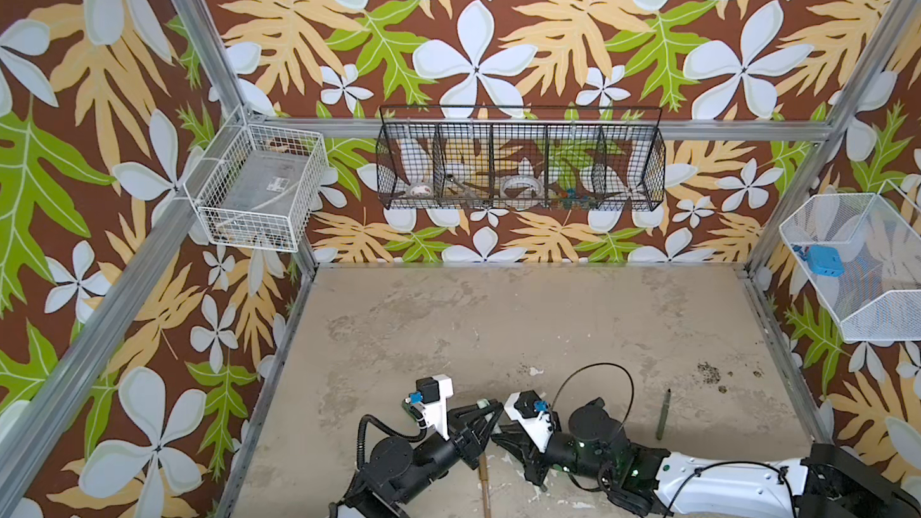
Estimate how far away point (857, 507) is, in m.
0.48
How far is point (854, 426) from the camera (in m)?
0.91
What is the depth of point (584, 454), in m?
0.63
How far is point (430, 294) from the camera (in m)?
1.17
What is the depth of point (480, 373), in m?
1.03
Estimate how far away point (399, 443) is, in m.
0.62
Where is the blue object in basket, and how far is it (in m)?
(823, 261), 0.867 m
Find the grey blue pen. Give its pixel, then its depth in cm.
(660, 427), 94.2 cm
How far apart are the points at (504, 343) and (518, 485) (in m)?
0.33
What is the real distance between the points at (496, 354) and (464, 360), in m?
0.07
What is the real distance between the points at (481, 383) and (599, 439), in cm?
44.8
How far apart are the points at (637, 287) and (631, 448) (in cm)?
60.3
